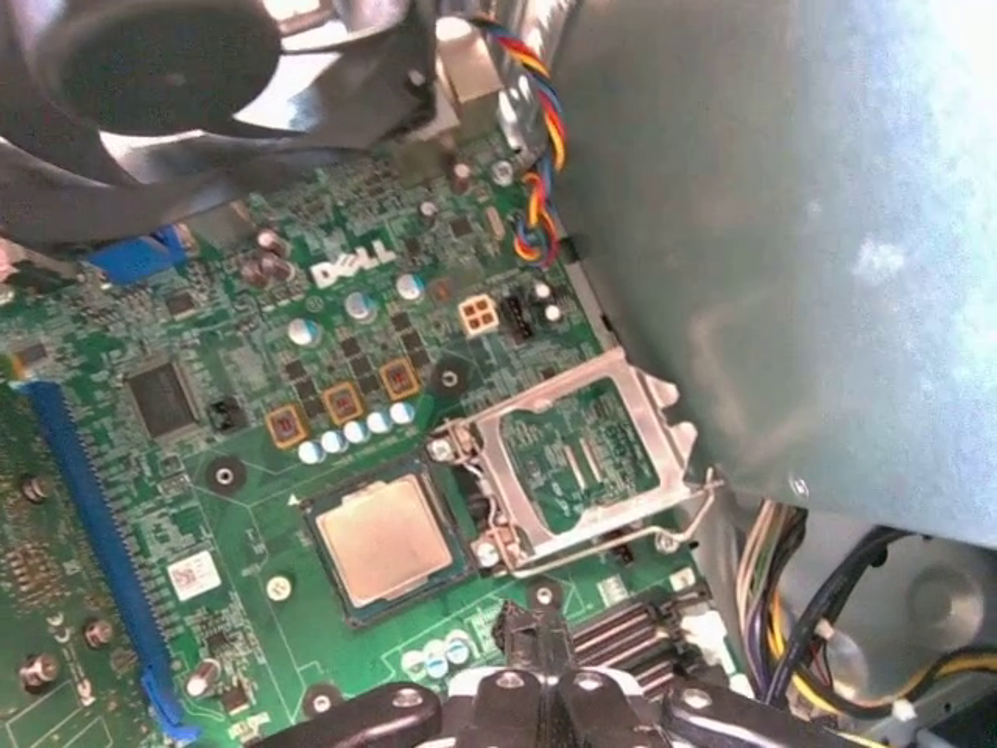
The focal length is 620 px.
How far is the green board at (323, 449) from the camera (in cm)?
19.5
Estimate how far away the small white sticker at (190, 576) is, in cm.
17.9
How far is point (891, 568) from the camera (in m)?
0.222
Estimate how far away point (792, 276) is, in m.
0.111
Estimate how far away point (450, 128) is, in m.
0.175
